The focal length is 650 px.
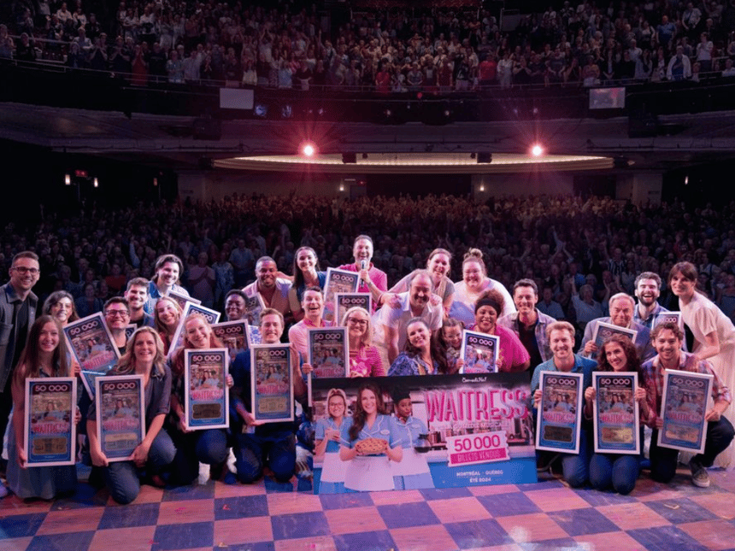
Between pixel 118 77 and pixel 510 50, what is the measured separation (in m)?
9.76

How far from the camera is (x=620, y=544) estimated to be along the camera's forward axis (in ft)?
12.0

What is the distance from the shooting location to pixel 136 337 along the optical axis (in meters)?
4.32

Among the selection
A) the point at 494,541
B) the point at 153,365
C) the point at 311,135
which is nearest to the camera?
the point at 494,541

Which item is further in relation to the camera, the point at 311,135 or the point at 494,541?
the point at 311,135

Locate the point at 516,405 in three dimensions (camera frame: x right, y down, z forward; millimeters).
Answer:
(1022, 890, 4431)

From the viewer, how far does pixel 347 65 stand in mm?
15679

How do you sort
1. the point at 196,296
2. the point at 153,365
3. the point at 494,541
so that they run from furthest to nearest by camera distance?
the point at 196,296 > the point at 153,365 > the point at 494,541

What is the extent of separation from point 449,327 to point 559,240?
353 inches

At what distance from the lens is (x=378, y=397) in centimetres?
428

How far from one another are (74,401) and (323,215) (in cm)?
1389

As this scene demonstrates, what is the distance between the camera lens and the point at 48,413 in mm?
4191

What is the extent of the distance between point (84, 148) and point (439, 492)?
14547 mm

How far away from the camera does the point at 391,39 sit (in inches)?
680

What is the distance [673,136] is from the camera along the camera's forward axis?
16.2 metres

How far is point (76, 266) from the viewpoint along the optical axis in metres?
10.4

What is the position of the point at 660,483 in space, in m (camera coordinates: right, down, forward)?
(2.06, 1.47, 4.54)

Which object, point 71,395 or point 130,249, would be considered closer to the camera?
point 71,395

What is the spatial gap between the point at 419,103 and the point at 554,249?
16.0 feet

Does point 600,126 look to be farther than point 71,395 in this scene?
Yes

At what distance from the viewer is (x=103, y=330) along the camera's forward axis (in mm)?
4562

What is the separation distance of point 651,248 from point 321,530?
11.1m

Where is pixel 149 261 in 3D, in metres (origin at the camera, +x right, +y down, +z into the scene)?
(-3.66, -0.23, 10.98)
